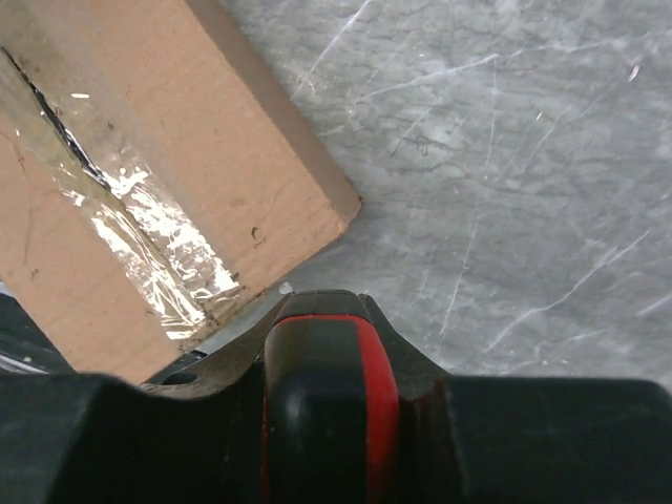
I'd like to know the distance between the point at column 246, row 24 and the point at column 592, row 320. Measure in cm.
approx. 30.7 cm
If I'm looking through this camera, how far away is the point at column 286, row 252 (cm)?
approx. 18.8 cm
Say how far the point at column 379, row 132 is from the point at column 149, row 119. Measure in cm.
approx. 14.4 cm
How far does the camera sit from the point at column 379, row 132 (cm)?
approx. 27.4 cm
